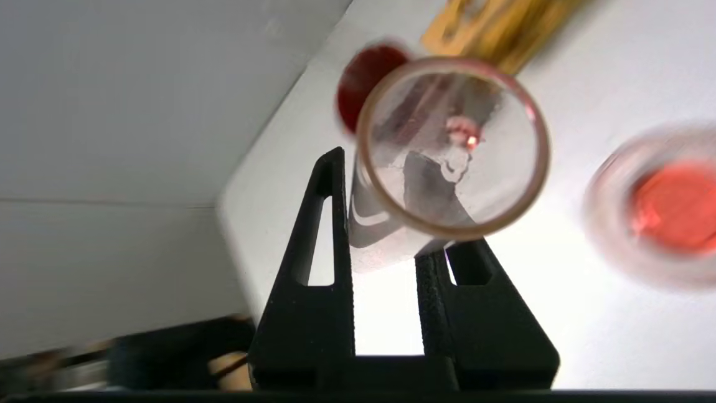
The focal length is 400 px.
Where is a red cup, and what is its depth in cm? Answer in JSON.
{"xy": [361, 81], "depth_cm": 33.8}
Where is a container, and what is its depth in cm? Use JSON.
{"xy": [675, 203], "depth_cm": 25.4}
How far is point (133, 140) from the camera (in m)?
0.488
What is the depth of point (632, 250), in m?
0.268
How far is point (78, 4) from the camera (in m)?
0.350
